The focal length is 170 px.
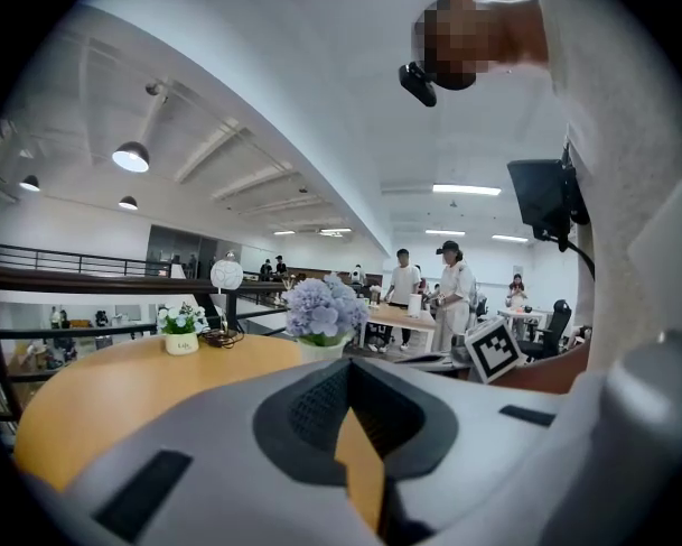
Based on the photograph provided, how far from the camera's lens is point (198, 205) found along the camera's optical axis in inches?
171.07

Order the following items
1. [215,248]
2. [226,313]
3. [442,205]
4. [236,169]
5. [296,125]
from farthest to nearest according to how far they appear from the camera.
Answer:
[215,248], [442,205], [236,169], [296,125], [226,313]

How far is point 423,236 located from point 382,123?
4182 millimetres

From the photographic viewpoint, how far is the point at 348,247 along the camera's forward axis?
6.080m

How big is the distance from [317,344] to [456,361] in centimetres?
20.3

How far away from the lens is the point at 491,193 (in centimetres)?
212.5

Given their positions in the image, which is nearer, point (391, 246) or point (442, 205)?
point (442, 205)

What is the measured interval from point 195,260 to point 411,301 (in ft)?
21.096

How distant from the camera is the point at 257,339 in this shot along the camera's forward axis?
0.725 metres

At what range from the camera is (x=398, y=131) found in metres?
2.256

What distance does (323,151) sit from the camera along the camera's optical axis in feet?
5.203

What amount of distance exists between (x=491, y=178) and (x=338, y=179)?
3395 mm

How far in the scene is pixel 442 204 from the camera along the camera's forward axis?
3.968 m

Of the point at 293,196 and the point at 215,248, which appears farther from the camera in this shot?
the point at 215,248

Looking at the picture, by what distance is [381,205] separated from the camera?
4.025 meters

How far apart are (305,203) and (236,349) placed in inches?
192.61

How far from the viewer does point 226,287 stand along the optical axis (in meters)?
0.593

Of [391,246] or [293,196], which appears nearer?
[293,196]

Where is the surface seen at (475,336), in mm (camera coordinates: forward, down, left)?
(177, 83, -176)

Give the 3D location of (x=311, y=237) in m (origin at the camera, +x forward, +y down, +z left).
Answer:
(6.392, -1.382, 1.122)

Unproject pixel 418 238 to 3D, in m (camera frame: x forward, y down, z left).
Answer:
(5.565, -1.241, -2.712)

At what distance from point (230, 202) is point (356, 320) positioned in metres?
6.557

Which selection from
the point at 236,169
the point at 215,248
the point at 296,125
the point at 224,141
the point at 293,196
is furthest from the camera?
the point at 215,248
